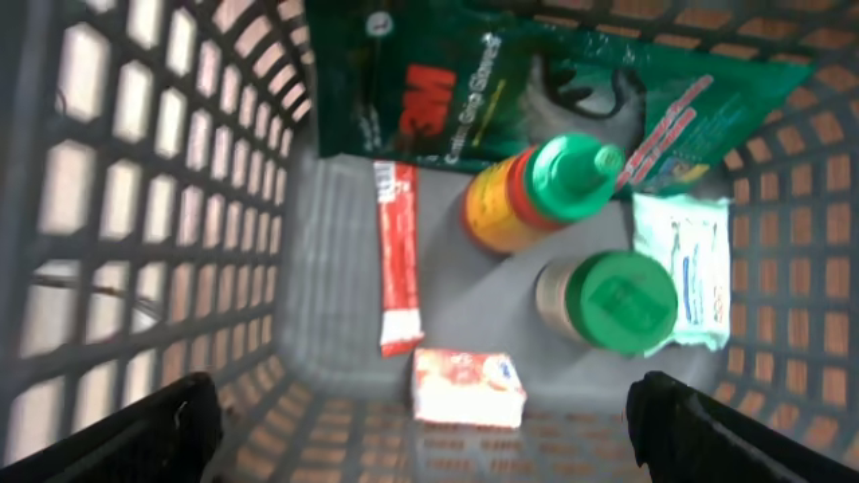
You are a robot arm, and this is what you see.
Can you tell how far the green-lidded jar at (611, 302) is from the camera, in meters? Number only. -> 0.268
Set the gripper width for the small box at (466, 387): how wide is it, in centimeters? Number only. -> 7.5
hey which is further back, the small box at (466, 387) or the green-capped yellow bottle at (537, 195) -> small box
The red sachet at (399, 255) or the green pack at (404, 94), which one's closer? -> green pack
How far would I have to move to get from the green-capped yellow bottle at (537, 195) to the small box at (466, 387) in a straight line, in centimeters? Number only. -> 14.9
